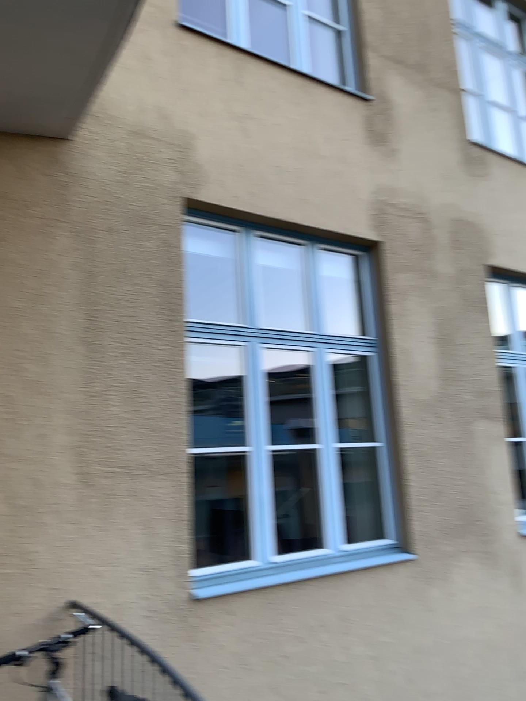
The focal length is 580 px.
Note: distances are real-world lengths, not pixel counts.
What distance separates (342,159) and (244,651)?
3640 millimetres

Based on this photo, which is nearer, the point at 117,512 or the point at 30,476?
the point at 30,476

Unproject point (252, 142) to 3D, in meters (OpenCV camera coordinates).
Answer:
(-0.07, -1.46, 4.26)

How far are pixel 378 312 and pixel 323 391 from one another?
2.89ft

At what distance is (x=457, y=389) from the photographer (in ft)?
16.1

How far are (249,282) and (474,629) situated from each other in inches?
124

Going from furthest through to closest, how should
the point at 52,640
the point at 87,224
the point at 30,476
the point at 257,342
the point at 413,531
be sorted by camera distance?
the point at 413,531 → the point at 257,342 → the point at 87,224 → the point at 30,476 → the point at 52,640

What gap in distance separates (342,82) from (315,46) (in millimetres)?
359

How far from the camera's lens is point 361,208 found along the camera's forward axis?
4.75m

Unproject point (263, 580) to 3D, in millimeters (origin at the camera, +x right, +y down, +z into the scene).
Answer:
(7, 1482, 3637)

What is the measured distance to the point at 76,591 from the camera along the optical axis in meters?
3.00

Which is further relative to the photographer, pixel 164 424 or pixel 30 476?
pixel 164 424

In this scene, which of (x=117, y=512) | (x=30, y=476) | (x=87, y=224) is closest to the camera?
(x=30, y=476)

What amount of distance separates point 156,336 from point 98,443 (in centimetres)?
72

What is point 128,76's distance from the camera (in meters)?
3.79

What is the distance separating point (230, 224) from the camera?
4.09 meters

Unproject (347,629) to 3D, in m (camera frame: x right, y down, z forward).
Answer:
(0.57, 1.89, 3.85)

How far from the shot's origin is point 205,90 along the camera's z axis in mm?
4109

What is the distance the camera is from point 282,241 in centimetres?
440

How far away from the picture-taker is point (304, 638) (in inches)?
144

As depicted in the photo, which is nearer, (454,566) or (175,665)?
(175,665)

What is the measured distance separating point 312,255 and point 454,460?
2027 mm

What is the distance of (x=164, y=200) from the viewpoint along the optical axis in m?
3.77
